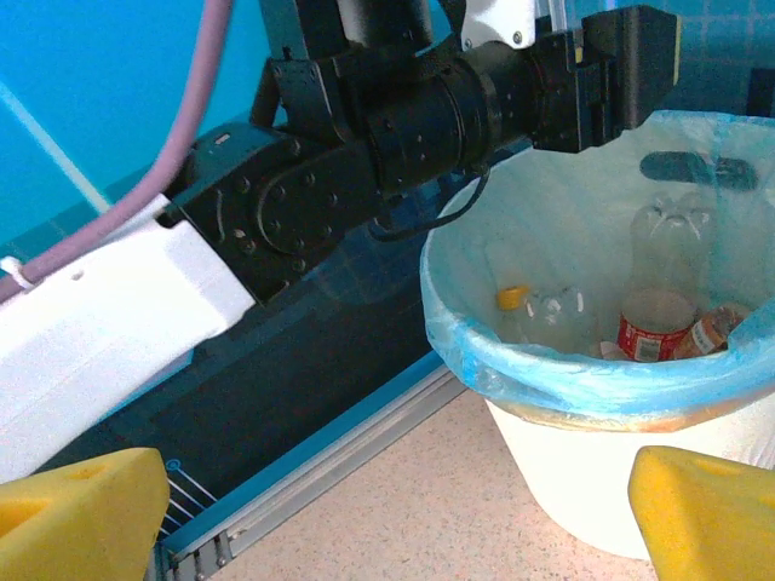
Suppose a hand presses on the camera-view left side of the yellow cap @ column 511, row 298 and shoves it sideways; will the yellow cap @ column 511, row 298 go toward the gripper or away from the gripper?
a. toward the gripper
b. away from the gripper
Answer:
b. away from the gripper
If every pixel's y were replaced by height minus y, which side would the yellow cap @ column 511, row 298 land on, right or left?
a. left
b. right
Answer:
b. right
